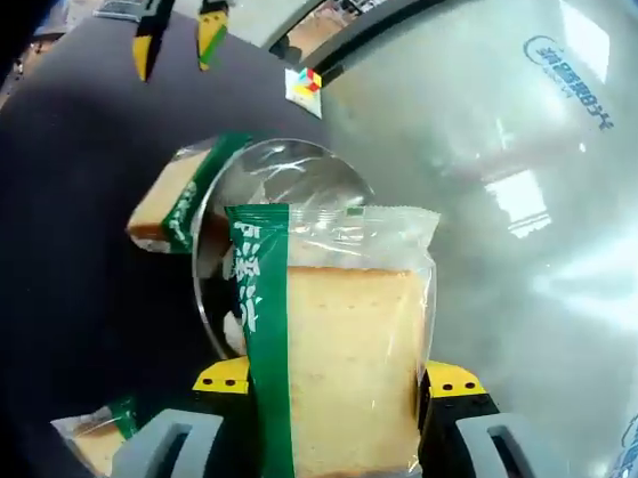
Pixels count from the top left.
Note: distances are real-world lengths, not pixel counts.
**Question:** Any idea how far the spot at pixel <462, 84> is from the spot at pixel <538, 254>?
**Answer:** ~13.0 inches

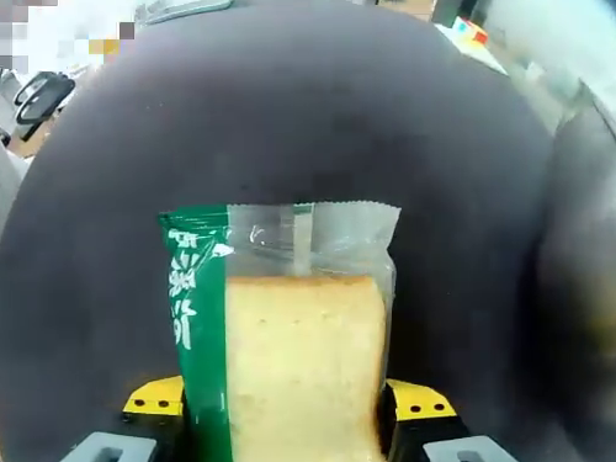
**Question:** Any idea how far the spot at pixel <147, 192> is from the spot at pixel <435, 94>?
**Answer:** ~10.7 inches

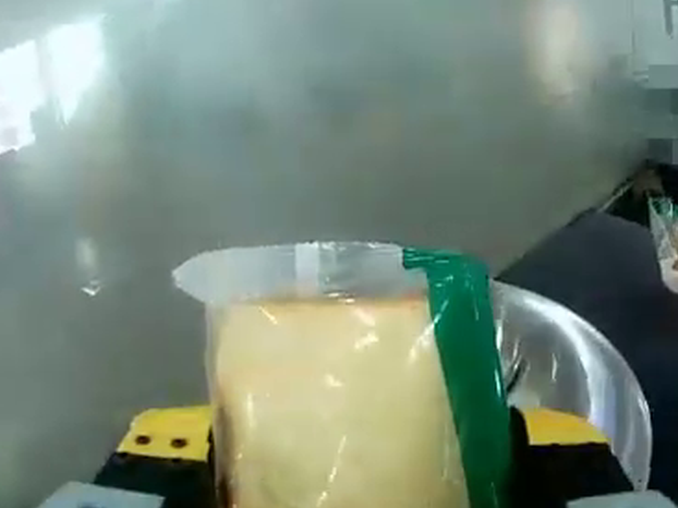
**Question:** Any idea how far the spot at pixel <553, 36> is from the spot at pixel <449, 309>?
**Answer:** ~19.7 inches

